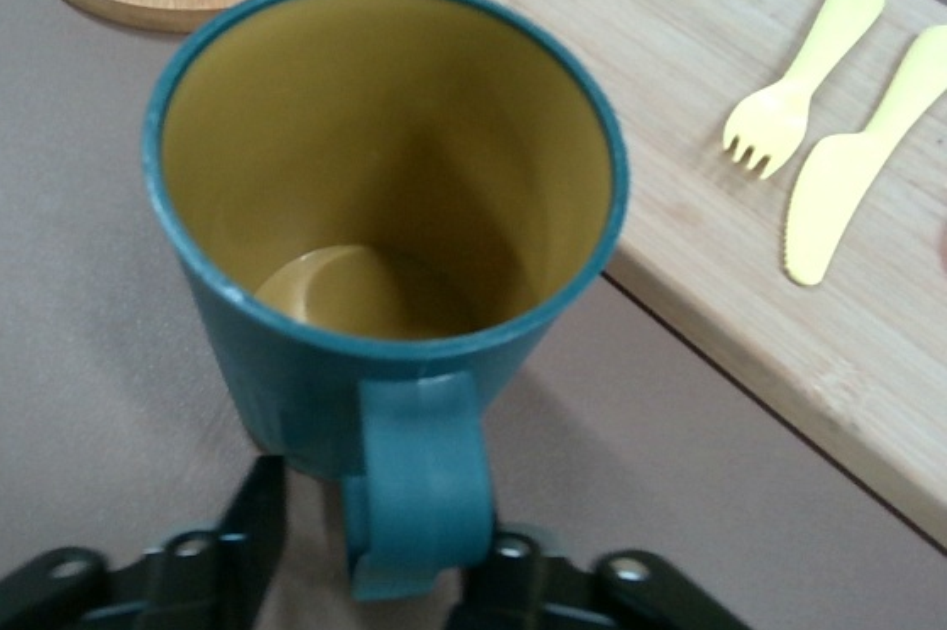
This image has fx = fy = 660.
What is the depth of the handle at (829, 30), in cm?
27.0
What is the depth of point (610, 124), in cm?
11.9
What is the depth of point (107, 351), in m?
0.186
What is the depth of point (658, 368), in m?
0.205
